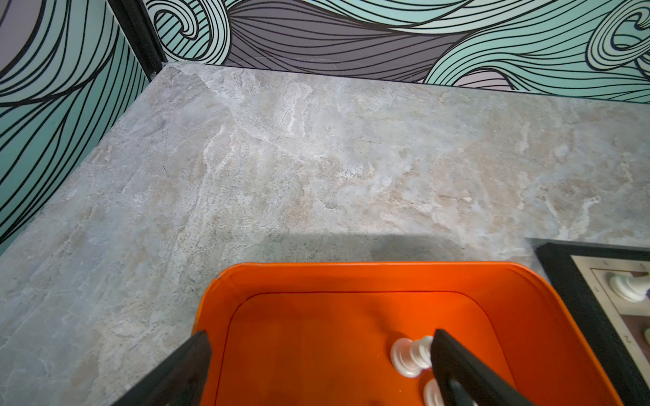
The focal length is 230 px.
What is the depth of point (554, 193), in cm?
24.3
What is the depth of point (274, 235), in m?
0.19
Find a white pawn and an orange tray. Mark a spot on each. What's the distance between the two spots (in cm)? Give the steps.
White pawn: pixel (409, 353), depth: about 13.2 cm
Orange tray: pixel (303, 326), depth: about 15.1 cm
Difference across the image: about 6.3 cm
Depth difference = 15.1 - 13.2 = 1.9 cm
Straight-line distance = sqrt(difference across the image^2 + depth difference^2) = sqrt(6.3^2 + 1.9^2) = 6.6 cm
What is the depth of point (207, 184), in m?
0.22
